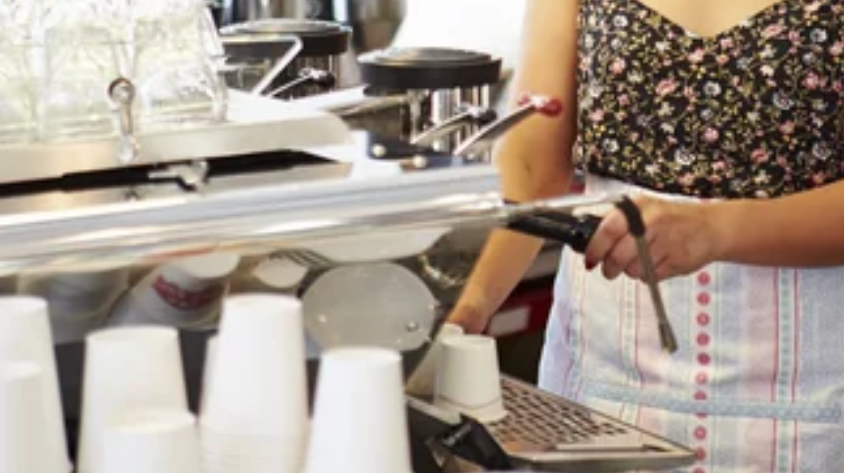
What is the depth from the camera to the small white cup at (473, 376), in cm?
170.4
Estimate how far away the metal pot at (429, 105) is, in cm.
203.9
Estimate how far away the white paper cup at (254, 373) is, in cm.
137.4
